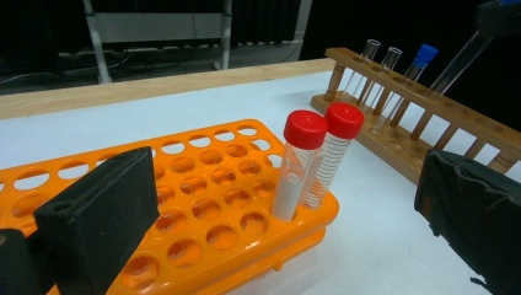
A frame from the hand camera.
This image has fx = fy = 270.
Is the red cap at column 306, row 125 too wide to fit between the fingers when they open to 4 cm? (Y/N)
Answer:
N
In this wrist photo, which way must the blue cap at column 428, row 52 be shifted sideways to sit at the horizontal centre?
Answer:
left
Could you check if the red cap at column 306, row 125 is to the left or right of the wooden rack at column 398, row 145 in this image?
Answer:
left
Which way must the blue cap at column 428, row 52 move to reach the orange rack at column 215, row 241, left or right?
Answer:
left
